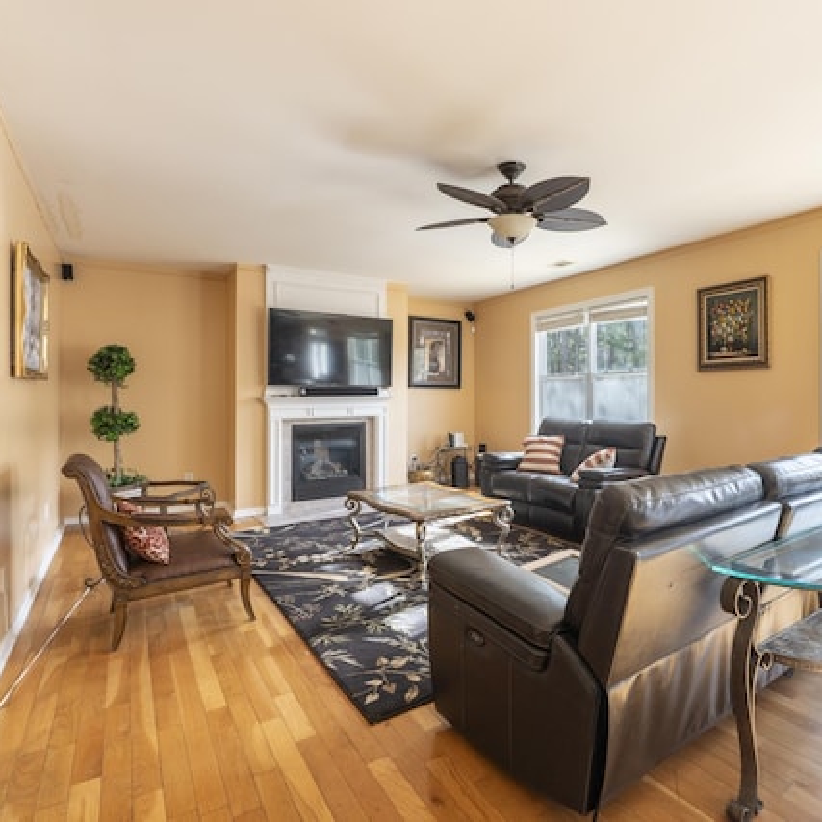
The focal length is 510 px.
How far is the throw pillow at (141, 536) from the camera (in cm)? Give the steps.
Opposite edges: (116, 501), (169, 563)
Physical span ≈ 43.4 cm
Span in the image = sqrt((169 - 116)^2 + (563 - 501)^2) = 82 px
Depth = focal length * physical span / span in the image = 510 * 43.4 / 82 = 269.9 cm
